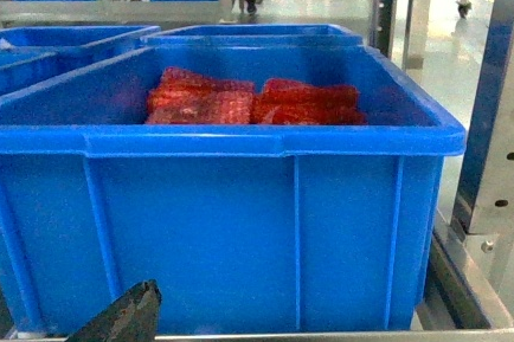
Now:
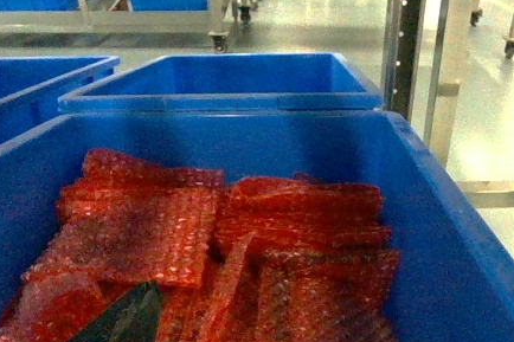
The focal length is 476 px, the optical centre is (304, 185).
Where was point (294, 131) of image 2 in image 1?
[300, 59]
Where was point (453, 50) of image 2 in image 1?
[420, 16]
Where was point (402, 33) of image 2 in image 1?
[381, 3]
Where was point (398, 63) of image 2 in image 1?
[379, 26]
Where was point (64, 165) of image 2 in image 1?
[147, 78]
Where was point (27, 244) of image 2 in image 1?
[135, 117]
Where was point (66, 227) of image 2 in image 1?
[157, 110]
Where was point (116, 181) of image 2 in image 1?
[185, 86]
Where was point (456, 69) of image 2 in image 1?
[423, 31]
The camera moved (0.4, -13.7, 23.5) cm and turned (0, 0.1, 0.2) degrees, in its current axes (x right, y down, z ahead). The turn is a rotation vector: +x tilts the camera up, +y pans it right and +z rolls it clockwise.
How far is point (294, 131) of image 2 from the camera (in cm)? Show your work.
Match in image 1: (300, 59)
Lens distortion: small
With the camera's turn undone = (300, 59) rotated by (0, -0.1, -0.2) degrees = (299, 59)
Shift in y = 59 - 131 = -72 px
Pixels from centre = 59 - 185 = -126 px
Depth = (focal length · move down - pixels from centre · move ahead) / shift = (476 · (-13.7) - (-126) · 23.5) / (-72) = (-6521.2 - (-2961)) / (-72) = -3560.2 / (-72) = 49.4 cm
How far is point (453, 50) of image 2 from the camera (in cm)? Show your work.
Match in image 1: (420, 16)
Lens distortion: small
With the camera's turn undone = (420, 16) rotated by (0, -0.1, -0.2) degrees = (419, 16)
Shift in x = 419 - 453 = -34 px
Pixels from centre = 419 - 304 = 115 px
Depth = (focal length · move right - pixels from centre · move ahead) / shift = (476 · 0.4 - 115 · 23.5) / (-34) = (190.4 - 2702.5) / (-34) = -2512.1 / (-34) = 73.9 cm
